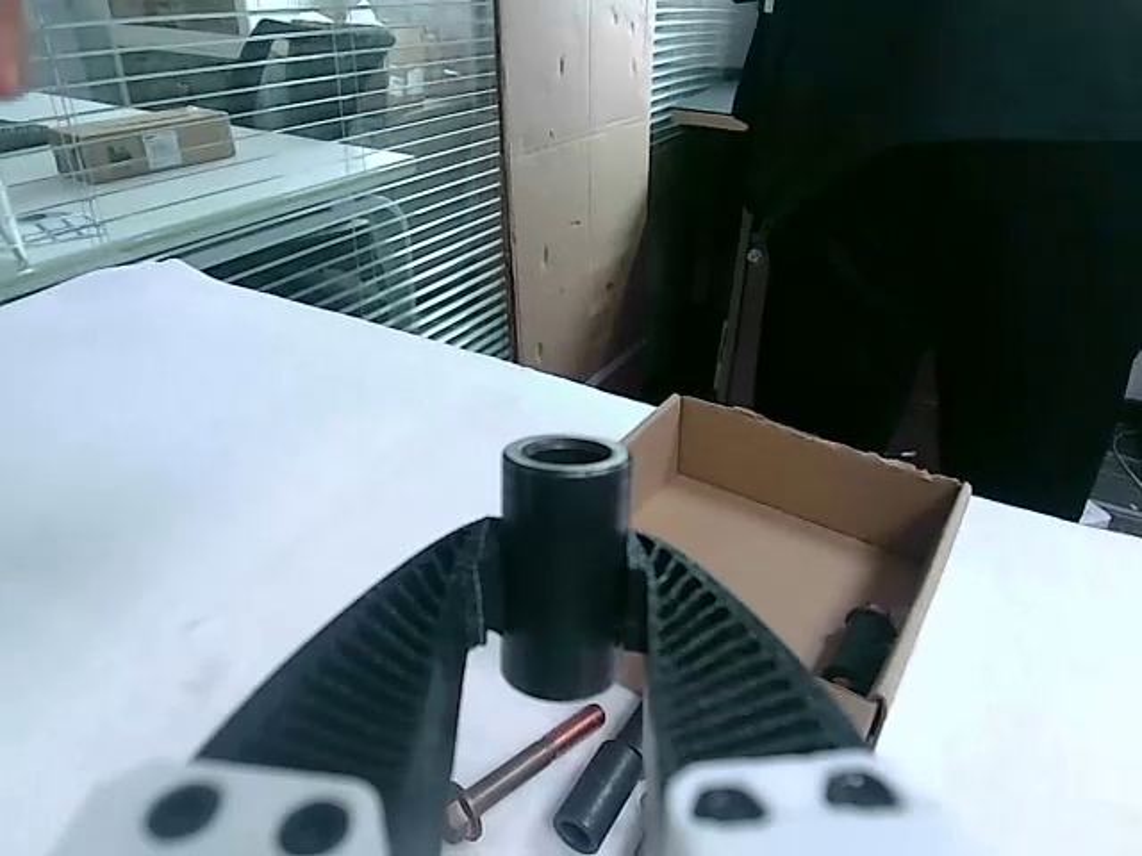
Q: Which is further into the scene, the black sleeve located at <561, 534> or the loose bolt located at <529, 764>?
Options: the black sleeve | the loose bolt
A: the loose bolt
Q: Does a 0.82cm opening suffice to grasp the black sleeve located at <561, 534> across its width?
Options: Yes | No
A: No
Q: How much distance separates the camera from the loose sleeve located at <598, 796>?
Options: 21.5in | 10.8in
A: 10.8in
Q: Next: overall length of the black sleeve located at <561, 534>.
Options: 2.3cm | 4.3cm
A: 4.3cm
